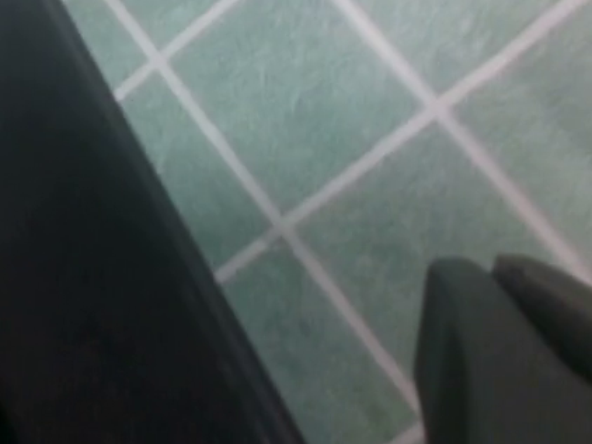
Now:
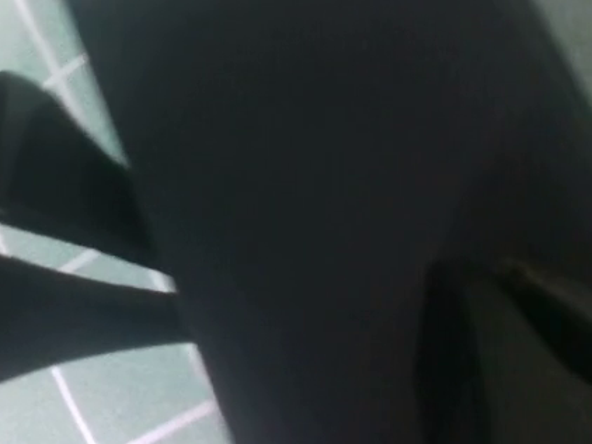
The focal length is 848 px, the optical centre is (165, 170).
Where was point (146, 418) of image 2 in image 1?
out of view
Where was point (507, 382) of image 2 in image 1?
on the gripper
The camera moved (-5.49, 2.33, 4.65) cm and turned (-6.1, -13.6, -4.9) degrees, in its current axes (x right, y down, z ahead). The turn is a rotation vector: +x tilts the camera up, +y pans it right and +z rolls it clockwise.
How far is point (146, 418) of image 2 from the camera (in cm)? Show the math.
Same point in image 1: out of view, so can't triangulate
Depth by eye: about 21.5 cm
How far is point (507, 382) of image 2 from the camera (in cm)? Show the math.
Same point in image 1: it moves with the camera, so can't triangulate
Depth by eye: about 8.1 cm
